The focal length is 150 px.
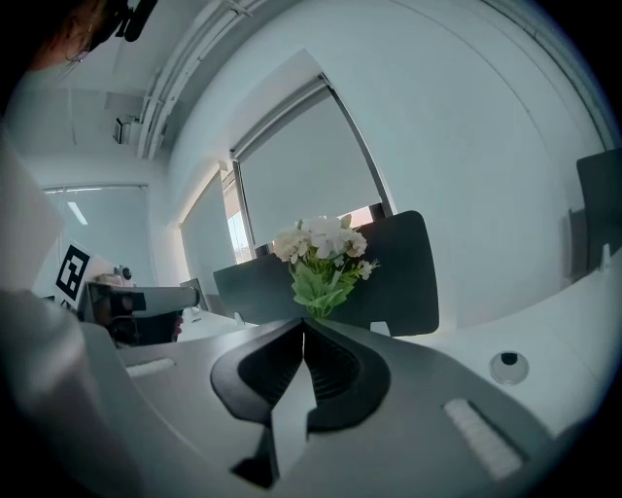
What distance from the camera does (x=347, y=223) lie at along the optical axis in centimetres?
20.1

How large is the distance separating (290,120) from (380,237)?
74.4 cm

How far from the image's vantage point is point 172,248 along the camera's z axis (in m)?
1.408

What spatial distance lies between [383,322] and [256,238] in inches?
28.95

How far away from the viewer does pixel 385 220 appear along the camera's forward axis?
0.230 meters

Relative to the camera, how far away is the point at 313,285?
192 millimetres

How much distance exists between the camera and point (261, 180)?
725 mm

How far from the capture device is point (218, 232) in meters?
0.923

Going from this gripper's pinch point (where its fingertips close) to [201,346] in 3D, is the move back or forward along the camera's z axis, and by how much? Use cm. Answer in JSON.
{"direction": "back", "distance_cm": 5.5}

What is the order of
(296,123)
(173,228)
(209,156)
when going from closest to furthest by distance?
(296,123) < (209,156) < (173,228)

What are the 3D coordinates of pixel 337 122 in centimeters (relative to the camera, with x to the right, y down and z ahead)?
(11.4, -51.2, 49.0)

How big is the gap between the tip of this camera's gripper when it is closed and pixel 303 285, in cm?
8.8

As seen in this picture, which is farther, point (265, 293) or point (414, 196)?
point (265, 293)

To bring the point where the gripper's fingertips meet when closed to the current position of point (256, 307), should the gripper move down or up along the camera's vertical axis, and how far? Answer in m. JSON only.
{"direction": "down", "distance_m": 0.153}

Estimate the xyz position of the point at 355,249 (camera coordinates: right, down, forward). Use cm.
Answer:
(7.4, 0.4, 23.2)

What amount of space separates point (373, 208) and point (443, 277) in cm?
36.6

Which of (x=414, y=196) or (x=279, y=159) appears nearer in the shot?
(x=414, y=196)

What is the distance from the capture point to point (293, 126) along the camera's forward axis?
592 millimetres

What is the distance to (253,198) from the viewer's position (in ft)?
2.547

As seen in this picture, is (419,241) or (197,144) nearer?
(419,241)

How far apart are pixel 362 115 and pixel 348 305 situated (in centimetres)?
44.8

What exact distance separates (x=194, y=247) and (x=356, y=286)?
155.2 cm

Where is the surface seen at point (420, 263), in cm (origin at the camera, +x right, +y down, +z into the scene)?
(18.2, 2.6, 20.8)

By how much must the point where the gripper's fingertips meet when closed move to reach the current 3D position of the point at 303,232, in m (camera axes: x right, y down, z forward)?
(-0.001, -0.072, 0.086)

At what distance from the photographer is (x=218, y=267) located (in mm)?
985

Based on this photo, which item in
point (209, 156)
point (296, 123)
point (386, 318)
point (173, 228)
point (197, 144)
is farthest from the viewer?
point (173, 228)

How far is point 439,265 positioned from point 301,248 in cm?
29.3
